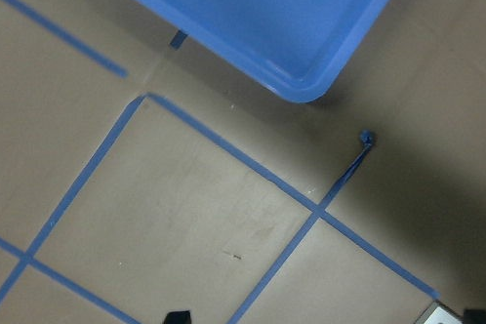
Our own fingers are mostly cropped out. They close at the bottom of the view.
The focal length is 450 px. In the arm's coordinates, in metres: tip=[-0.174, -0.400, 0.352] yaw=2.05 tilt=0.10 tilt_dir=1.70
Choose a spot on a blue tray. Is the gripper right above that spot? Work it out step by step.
Blue tray: at (286, 11)
Where the gripper would land: (276, 157)
Offset right in the picture ~ 0.015 m
Offset up in the picture ~ 0.163 m
Picture right, in the arm's axes = (cos(yaw), sin(yaw)) = (cos(2.05), sin(2.05)) = (-0.461, 0.887)
Picture up, in the arm's axes = (-sin(yaw), cos(yaw)) = (-0.887, -0.461)
Move = offset right * picture right + offset up * picture up = 0.015 * (-0.461, 0.887) + 0.163 * (-0.887, -0.461) = (-0.151, -0.062) m
New position = tip + move = (-0.174, -0.400) + (-0.151, -0.062) = (-0.325, -0.462) m
Length of the move = sqrt((-0.151)**2 + (-0.062)**2) = 0.163 m
Lined up (within 0.02 m)? 0.163 >= 0.02, so no
